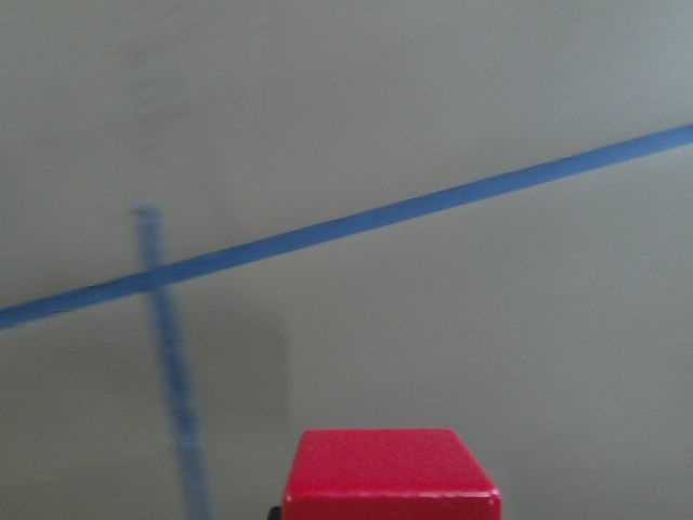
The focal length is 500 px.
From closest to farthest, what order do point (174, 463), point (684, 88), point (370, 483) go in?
point (370, 483), point (174, 463), point (684, 88)

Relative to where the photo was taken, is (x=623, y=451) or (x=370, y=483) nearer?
(x=370, y=483)

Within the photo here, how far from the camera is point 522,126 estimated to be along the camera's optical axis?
25.2cm

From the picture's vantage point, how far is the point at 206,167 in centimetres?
24.5

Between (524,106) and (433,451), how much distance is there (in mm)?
181

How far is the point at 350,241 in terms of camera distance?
0.805 feet

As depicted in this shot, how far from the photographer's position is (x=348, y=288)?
244mm

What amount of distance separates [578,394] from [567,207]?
0.092 metres

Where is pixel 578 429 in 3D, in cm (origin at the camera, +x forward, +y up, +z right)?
(24.5, -8.1, 11.3)

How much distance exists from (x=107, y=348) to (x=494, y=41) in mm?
242

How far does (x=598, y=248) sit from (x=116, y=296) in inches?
9.30

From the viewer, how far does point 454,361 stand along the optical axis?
24.4 cm

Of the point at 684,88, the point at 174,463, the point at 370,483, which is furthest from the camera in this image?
the point at 684,88

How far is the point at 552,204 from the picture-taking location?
0.251 m

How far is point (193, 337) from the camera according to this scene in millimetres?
240

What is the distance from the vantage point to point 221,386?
0.784 feet

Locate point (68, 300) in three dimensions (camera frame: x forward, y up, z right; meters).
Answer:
(0.239, -0.018, -0.132)

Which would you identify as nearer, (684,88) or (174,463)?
(174,463)

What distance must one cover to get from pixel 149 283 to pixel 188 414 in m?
0.065

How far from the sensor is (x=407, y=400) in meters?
0.243

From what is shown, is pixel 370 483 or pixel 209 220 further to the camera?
pixel 209 220

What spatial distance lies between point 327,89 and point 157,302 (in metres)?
0.133

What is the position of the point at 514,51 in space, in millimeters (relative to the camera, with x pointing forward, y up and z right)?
(254, 107, 85)
